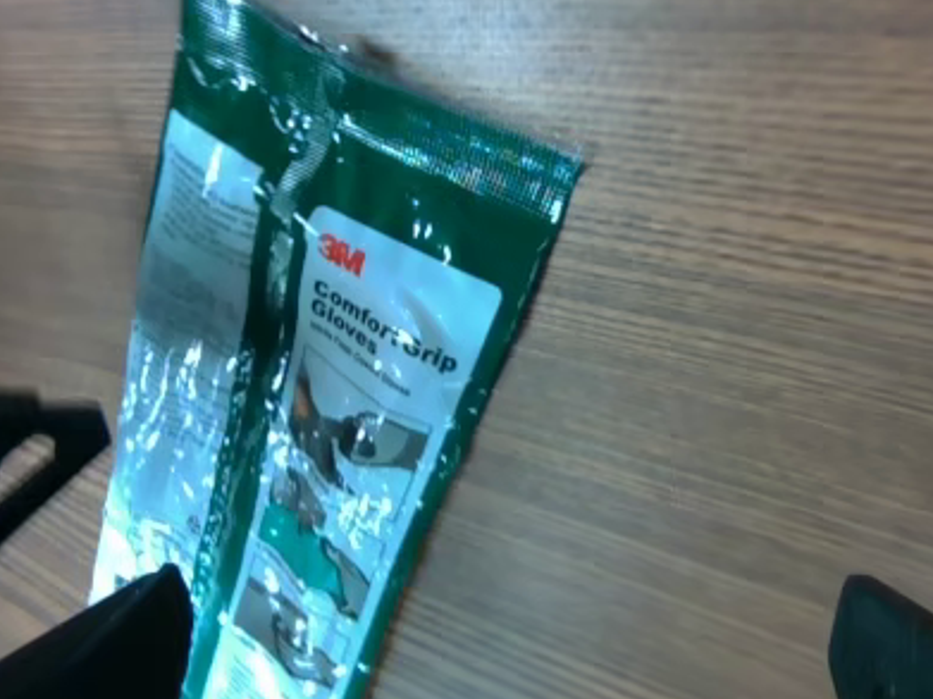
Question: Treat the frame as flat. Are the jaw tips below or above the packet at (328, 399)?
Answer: below

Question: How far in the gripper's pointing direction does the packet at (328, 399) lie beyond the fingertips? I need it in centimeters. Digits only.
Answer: 14.9

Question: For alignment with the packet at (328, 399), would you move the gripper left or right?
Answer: left

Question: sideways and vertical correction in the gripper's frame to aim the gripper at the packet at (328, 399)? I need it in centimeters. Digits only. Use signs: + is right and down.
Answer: (-6.1, 5.6)

